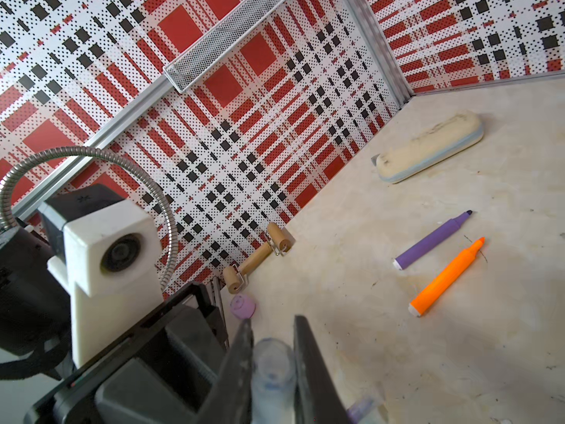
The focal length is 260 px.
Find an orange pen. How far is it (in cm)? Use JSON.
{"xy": [446, 281], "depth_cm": 30.6}
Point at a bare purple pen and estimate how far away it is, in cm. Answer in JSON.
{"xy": [430, 239], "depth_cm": 35.8}
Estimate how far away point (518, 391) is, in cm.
21.9
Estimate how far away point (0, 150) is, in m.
0.525
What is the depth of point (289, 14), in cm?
64.7
